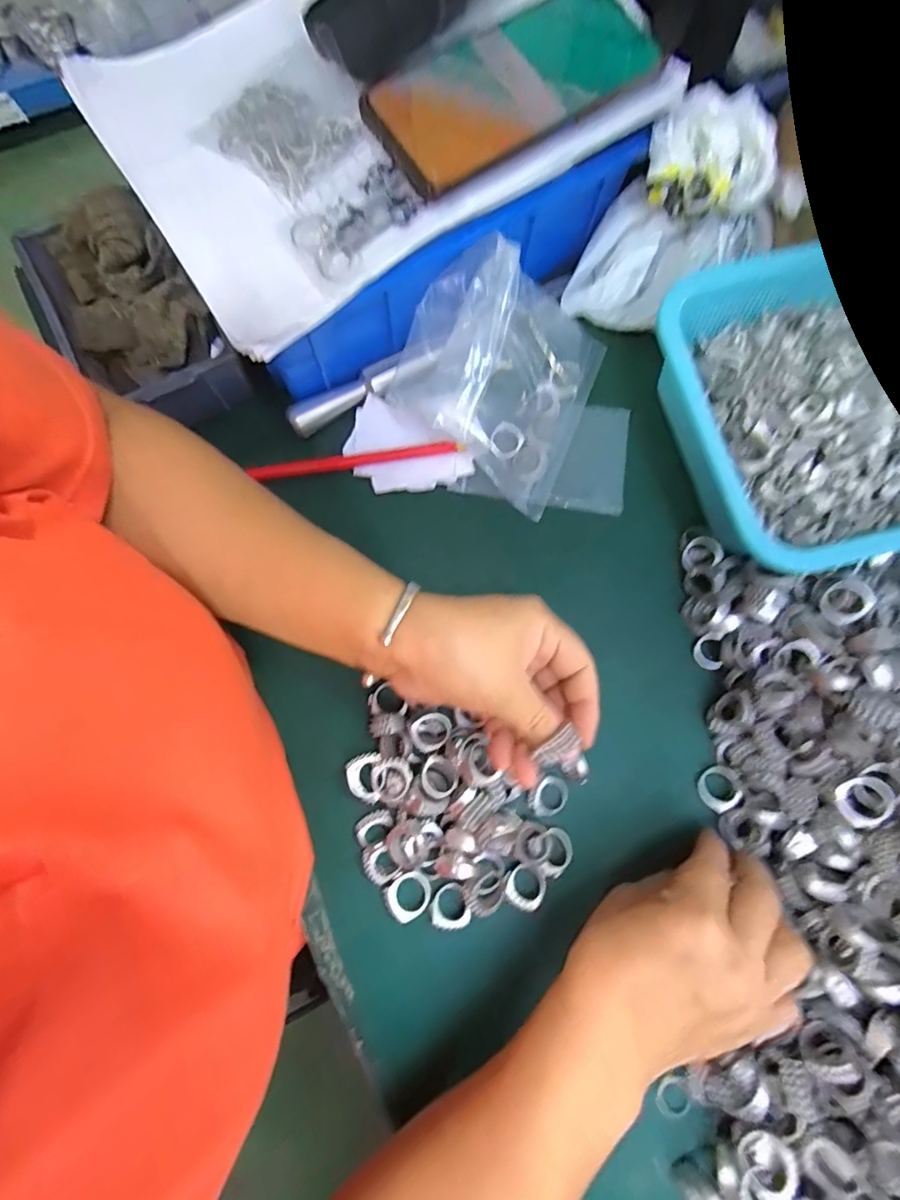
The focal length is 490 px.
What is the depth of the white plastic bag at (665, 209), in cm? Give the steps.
Opposite edges: (748, 86), (611, 331)
True span ≈ 18.8 cm
Apparent span = √((748 - 611)² + (331 - 86)²) = 281 px
Depth = focal length × true span / apparent span = 490 × 18.8 / 281 = 32.8 cm
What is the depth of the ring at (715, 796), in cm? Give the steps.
Opposite edges: (703, 771), (736, 807)
True span ≈ 3.1 cm
Apparent span = √((736 - 703)² + (807 - 771)²) = 49 px
Depth = focal length × true span / apparent span = 490 × 3.1 / 49 = 31.0 cm
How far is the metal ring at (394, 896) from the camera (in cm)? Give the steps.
Opposite edges: (387, 908), (429, 881)
True span ≈ 3.0 cm
Apparent span = √((429 - 387)² + (908 - 881)²) = 50 px
Depth = focal length × true span / apparent span = 490 × 3.0 / 50 = 29.4 cm
